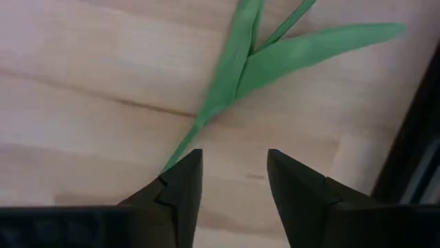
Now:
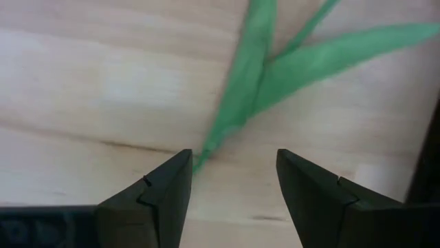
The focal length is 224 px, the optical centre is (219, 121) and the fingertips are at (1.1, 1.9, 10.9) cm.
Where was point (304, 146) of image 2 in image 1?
[294, 115]
